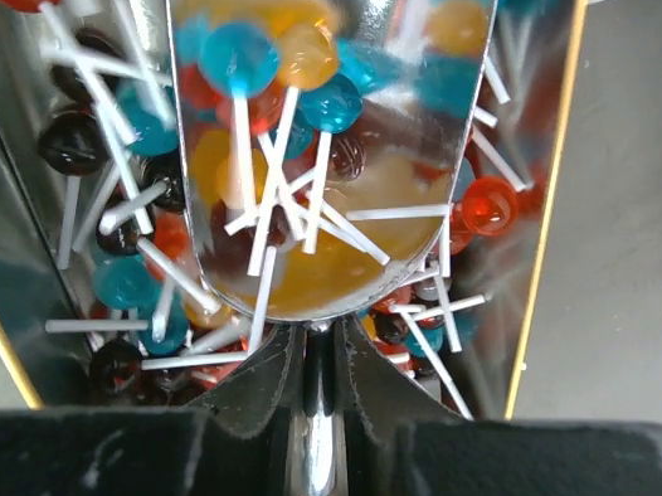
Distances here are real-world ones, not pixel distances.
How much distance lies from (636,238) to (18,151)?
0.224m

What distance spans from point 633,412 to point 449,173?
0.799 ft

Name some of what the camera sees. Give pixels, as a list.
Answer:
- metal scoop (320, 422)

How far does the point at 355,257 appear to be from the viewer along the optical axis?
0.399ft

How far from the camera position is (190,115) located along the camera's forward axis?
101 mm

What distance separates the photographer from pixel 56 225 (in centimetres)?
12.8

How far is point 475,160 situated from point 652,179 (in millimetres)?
106

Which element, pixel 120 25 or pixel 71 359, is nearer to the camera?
pixel 120 25

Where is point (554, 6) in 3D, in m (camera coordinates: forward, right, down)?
(0.099, 0.046, -0.049)

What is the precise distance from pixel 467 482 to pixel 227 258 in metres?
0.092

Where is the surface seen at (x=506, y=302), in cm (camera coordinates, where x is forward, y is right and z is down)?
(14.5, 5.2, 1.6)

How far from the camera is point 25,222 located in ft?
0.407

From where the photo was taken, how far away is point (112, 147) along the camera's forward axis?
0.110 metres

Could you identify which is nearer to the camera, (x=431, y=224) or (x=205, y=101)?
(x=205, y=101)

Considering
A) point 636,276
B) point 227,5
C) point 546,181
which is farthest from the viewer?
point 636,276

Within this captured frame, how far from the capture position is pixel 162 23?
0.105m

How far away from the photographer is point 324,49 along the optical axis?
102 millimetres

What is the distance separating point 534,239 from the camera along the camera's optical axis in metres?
0.125
